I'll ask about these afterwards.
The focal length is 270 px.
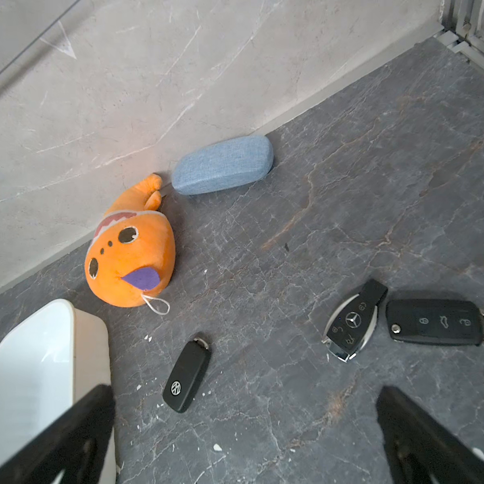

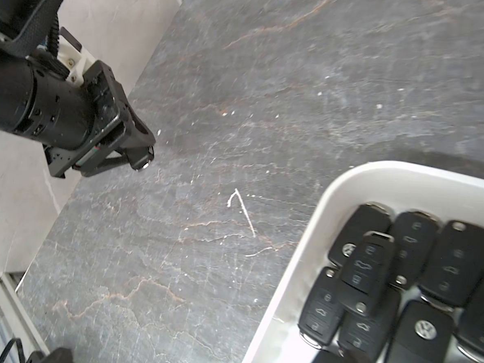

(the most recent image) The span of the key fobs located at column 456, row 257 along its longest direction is 2.5 inches.
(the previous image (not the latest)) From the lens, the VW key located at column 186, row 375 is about 11.2 inches away.
